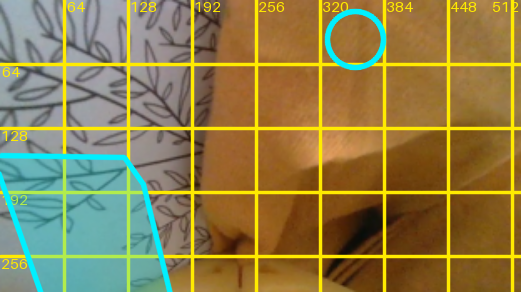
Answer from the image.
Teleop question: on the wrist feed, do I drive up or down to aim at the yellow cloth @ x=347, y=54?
up
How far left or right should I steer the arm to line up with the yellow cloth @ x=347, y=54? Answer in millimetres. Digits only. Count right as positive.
17
